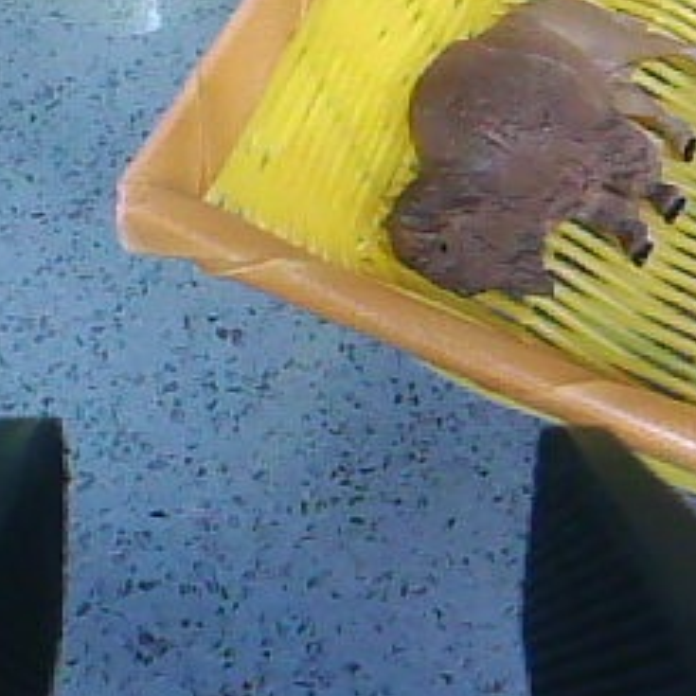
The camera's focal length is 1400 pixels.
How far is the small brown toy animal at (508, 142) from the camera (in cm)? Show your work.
Real span ≈ 6.0 cm
Endpoints: (411, 109), (684, 204)
Apparent span = √((684 − 411)² + (204 − 109)²) = 289 px
Depth = focal length × real span / apparent span = 1400 × 6.0 / 289 = 29.1 cm
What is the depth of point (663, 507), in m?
0.098
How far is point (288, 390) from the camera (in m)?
0.304
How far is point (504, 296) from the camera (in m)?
0.293
